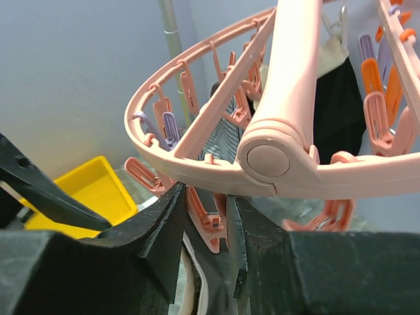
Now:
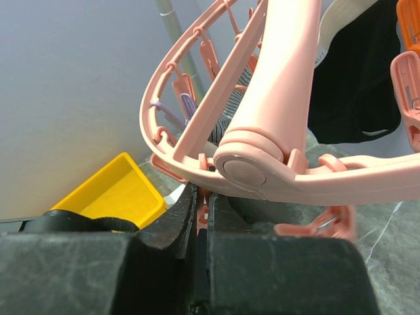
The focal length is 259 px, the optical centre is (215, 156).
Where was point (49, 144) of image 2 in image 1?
[24, 137]
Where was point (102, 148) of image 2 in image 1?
[78, 149]
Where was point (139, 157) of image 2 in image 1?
[115, 163]
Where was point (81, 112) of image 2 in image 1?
[64, 110]
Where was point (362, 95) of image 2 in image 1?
[333, 131]
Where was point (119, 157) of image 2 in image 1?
[96, 159]
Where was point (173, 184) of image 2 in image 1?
[147, 193]
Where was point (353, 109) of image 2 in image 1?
[324, 142]
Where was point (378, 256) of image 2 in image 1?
hidden
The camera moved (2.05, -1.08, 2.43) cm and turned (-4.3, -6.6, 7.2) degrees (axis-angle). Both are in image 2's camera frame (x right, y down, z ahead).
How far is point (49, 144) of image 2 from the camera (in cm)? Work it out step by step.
Match in image 1: (24, 137)
Lens distortion: small
With the camera's turn undone = (24, 137) rotated by (4.3, 6.6, -7.2) degrees = (64, 140)
Disparity in x = 64 - 49 = 15 px
Pixels from centre = 64 - 215 = -151 px
Depth = (focal length × move right - pixels from centre × move ahead) / disparity = (259 × 2.05 - (-151) × 2.43) / 15 = (530.95 - (-366.93)) / 15 = 897.88 / 15 = 59.9 cm
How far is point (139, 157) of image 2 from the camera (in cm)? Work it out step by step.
Match in image 1: (115, 163)
Lens distortion: small
With the camera's turn undone = (115, 163) rotated by (4.3, 6.6, -7.2) degrees = (148, 154)
Disparity in x = 148 - 139 = 9 px, too small to triangulate
Depth ≈ 75.9 cm
